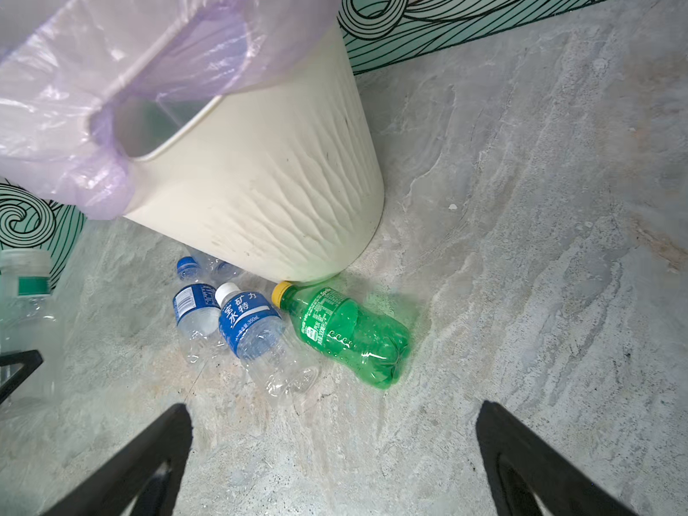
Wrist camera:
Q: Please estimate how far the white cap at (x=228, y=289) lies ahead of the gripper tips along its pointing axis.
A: 252 mm
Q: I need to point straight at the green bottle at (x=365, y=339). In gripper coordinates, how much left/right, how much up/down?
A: right: 33 mm, down: 97 mm
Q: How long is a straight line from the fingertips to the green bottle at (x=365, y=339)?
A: 175 mm
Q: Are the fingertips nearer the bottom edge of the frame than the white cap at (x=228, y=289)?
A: yes
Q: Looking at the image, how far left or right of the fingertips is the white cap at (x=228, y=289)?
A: left: 129 mm
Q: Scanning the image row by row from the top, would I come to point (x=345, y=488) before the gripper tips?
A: no
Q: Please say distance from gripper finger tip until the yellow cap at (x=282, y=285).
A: 251 mm
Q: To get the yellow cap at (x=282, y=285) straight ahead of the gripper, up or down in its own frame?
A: down
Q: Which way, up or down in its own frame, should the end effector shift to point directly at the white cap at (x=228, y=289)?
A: down
